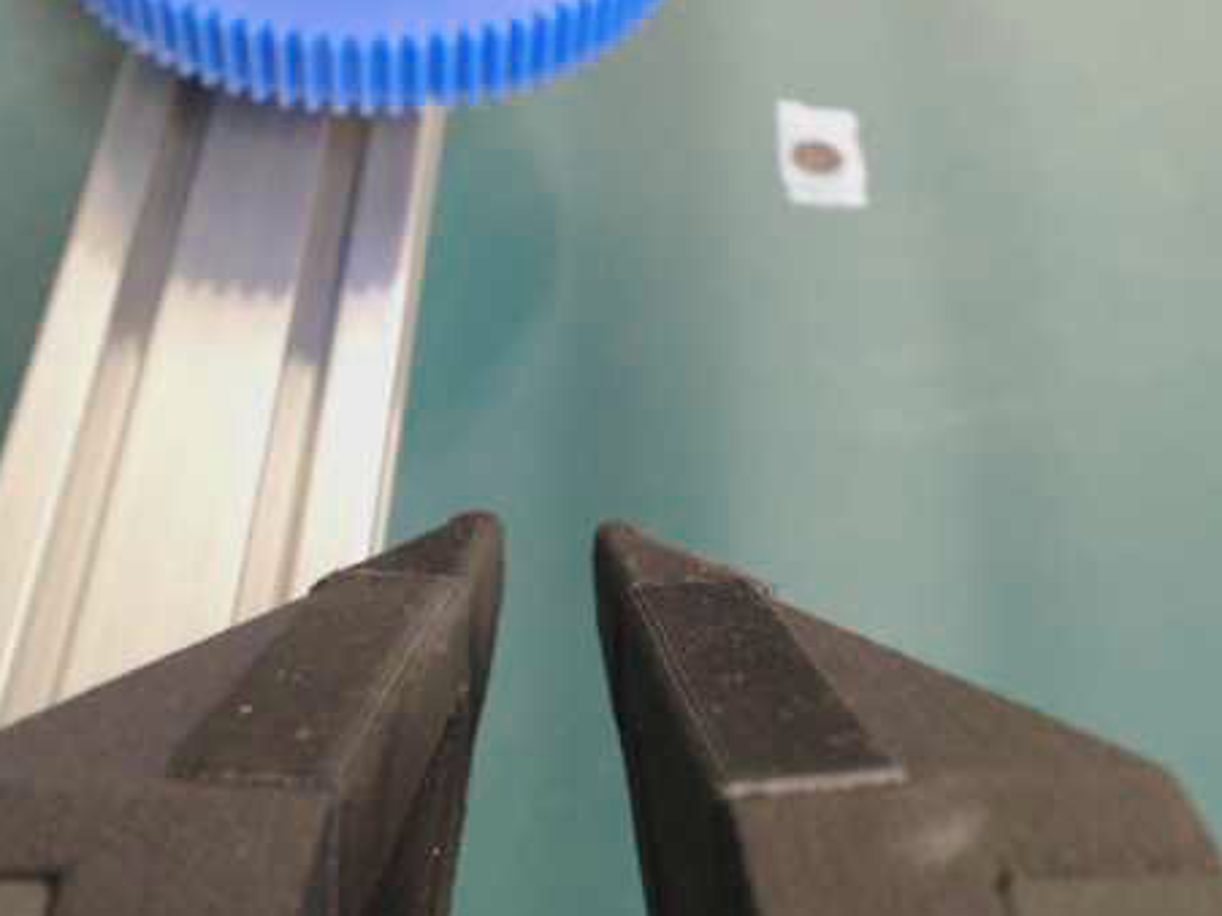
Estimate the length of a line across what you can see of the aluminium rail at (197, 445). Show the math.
Actual size ≈ 6.8 cm
Edge pixels: (22, 391), (392, 507)
Size in pixels = √((392 − 22)² + (507 − 391)²) = 388 px
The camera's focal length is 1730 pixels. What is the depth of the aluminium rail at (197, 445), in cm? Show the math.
Distance from the camera = focal length × actual size / size in pixels = 1730 × 6.8 / 388 = 30.3 cm
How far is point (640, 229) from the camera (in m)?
0.370
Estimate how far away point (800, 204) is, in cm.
38.0
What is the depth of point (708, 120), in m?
0.398
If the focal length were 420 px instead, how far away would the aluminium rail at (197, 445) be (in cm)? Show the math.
Distance from the camera = focal length × actual size / size in pixels = 420 × 6.8 / 388 = 7.4 cm
